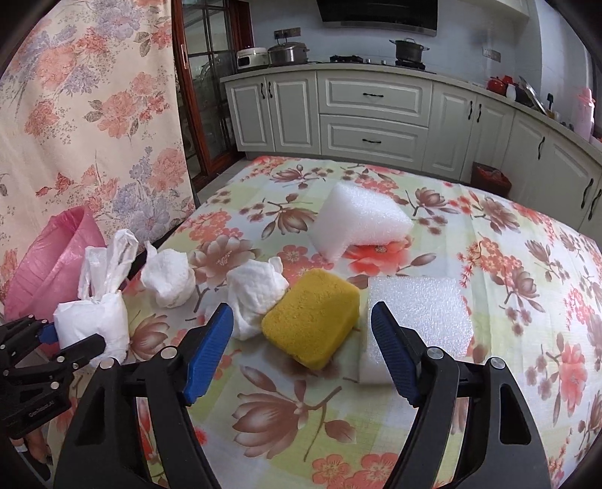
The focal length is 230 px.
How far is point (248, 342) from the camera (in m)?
0.170
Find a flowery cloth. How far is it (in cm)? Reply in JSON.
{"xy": [274, 423], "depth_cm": 12.4}
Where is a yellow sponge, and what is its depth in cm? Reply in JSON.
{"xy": [316, 315], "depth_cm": 15.1}
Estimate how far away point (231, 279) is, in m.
0.167
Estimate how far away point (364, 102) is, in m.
1.227
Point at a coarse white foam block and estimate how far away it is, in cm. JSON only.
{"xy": [354, 214], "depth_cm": 18.9}
